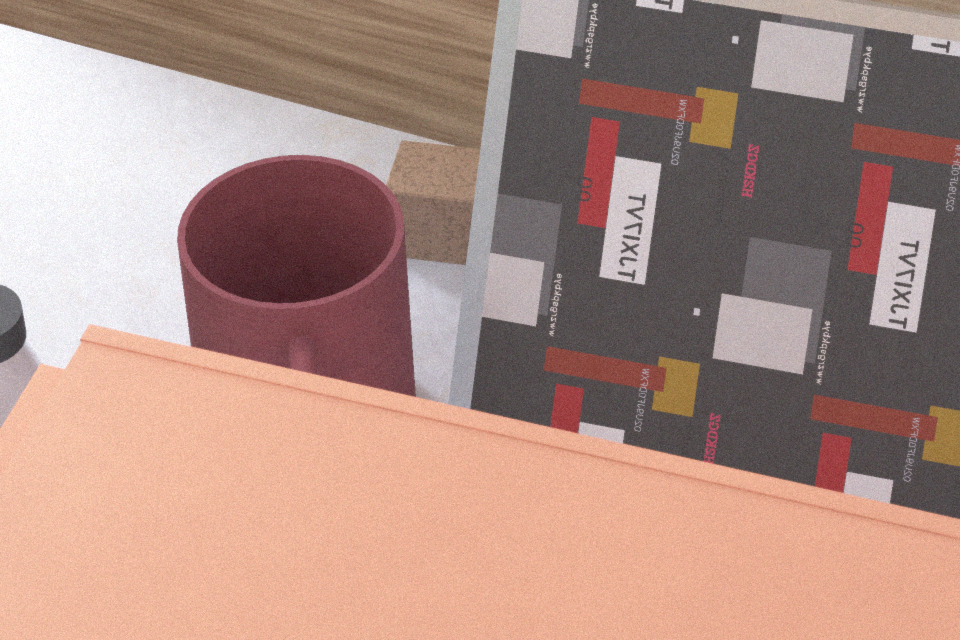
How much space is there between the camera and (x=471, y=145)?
1.529 m

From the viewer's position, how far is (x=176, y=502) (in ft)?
2.867

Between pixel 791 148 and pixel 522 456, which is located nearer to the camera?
pixel 522 456

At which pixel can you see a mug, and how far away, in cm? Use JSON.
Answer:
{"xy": [296, 258], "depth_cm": 135.5}

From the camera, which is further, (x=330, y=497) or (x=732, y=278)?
(x=732, y=278)

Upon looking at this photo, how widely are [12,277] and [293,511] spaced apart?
575mm

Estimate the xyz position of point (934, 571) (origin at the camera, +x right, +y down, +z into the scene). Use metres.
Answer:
(0.113, 0.063, 0.848)

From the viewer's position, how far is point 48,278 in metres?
1.421

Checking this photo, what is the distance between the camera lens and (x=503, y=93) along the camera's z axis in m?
1.292

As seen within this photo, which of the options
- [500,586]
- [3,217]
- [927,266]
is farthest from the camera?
[3,217]

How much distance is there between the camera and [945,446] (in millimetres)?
1273

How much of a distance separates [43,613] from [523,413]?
1.583ft

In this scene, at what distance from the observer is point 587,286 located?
1.297 metres

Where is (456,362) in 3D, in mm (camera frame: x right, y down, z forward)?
(-9, 16, 1317)

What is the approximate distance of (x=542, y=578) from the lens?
851mm

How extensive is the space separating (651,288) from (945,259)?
11.2 centimetres

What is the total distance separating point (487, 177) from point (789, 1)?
135 mm

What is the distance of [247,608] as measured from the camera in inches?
33.36
